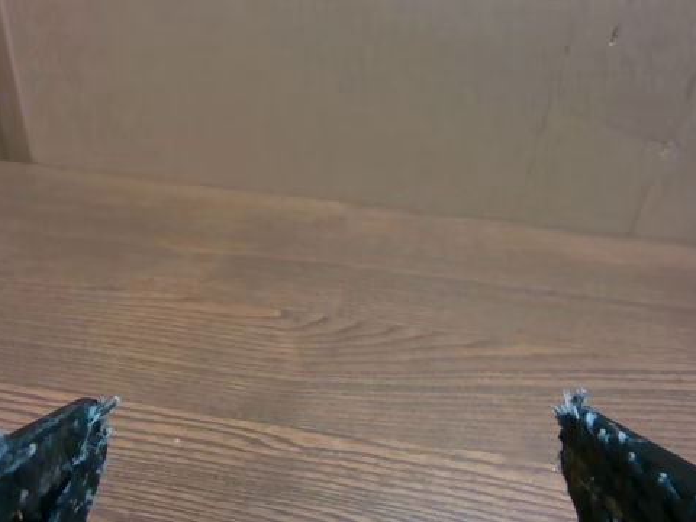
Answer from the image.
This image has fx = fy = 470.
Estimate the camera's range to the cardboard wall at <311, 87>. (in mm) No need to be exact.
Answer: about 565 millimeters
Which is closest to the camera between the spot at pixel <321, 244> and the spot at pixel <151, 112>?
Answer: the spot at pixel <321, 244>
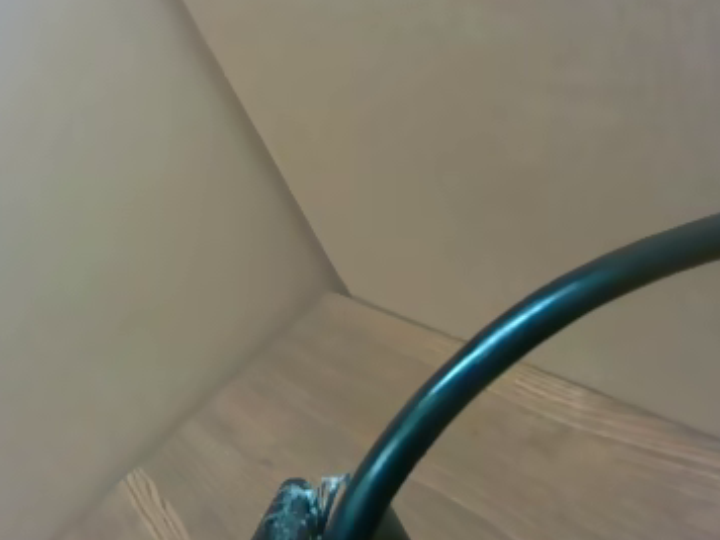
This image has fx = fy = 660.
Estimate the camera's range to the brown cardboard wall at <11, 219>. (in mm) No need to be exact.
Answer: about 795 millimeters
